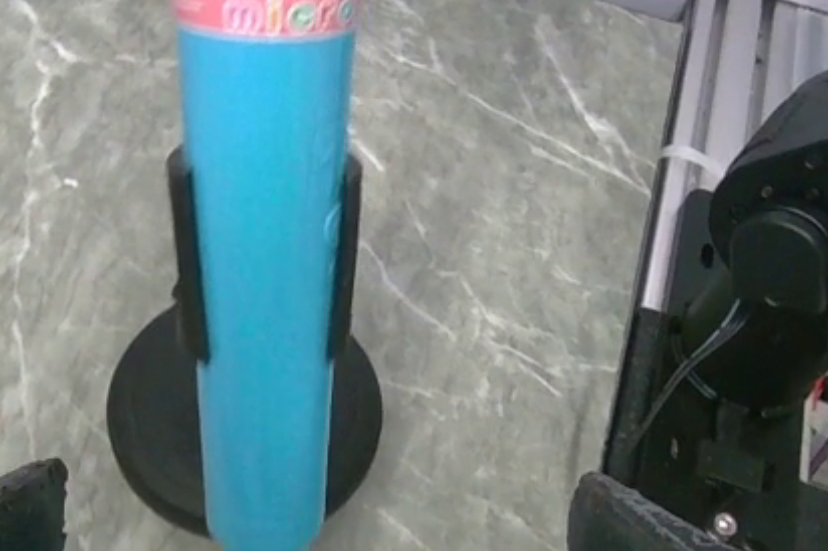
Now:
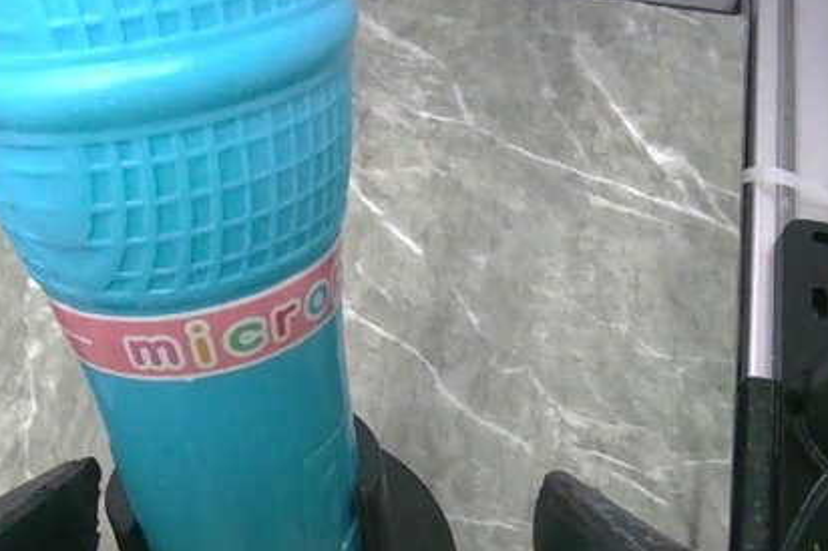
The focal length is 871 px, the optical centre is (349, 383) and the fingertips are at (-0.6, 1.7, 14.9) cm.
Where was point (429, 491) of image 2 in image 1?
[367, 358]
